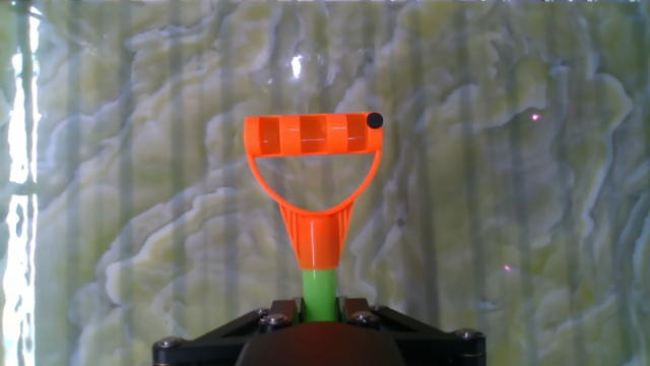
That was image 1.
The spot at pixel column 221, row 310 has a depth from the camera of 360 mm.
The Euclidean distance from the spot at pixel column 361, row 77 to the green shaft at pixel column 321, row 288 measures 262 mm.
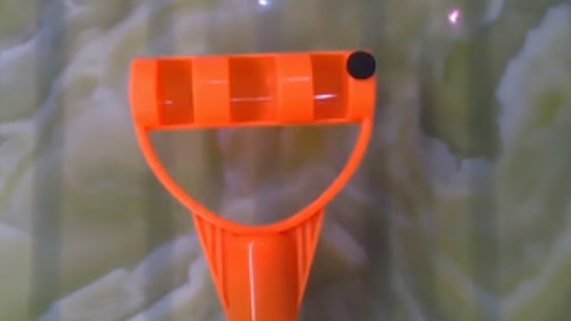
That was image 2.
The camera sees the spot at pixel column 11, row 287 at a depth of 287 mm.
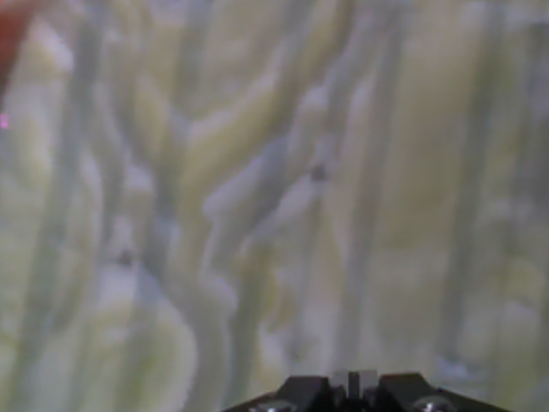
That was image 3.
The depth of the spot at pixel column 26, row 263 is 334 mm.
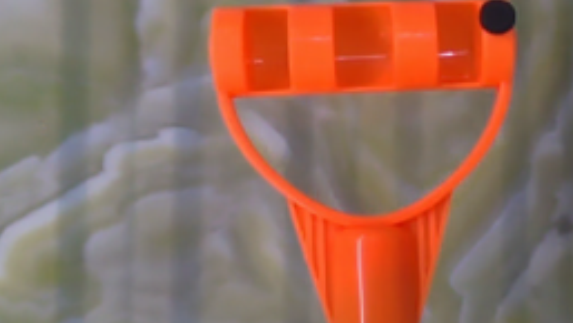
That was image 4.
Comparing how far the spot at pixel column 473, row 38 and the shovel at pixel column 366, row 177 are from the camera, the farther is the shovel at pixel column 366, row 177.
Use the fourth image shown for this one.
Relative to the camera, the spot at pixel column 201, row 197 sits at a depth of 368 mm.
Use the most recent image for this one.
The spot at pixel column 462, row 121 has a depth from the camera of 365 mm.
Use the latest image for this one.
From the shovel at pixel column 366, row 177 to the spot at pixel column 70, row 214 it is 106 mm.
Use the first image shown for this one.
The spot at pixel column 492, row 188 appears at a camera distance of 384 mm.
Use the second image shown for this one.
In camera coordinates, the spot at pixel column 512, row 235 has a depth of 301 mm.
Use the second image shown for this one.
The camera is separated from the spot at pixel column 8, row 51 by 296 mm.
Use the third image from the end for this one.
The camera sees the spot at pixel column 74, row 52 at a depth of 298 mm.
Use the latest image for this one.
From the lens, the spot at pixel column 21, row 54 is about 371 mm away.
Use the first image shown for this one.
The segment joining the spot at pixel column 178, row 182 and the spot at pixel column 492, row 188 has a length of 257 mm.
